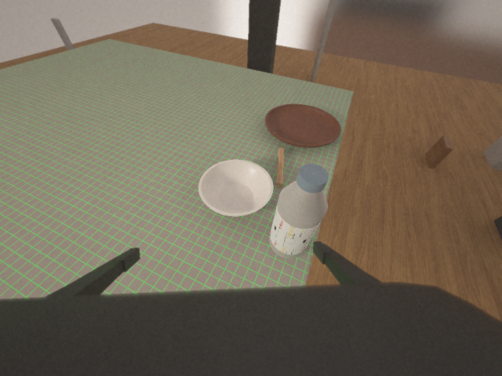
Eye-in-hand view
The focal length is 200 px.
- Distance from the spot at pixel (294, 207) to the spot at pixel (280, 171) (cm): 19 cm
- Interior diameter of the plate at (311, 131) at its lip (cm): 18 cm
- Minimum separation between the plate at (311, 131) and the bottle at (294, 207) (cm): 20 cm
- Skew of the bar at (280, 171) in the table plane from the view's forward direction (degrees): 4 degrees
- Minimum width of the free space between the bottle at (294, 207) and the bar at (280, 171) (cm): 8 cm
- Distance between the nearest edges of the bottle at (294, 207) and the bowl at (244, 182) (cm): 3 cm
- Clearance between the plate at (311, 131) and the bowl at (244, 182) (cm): 12 cm
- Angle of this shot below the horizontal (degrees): 49 degrees
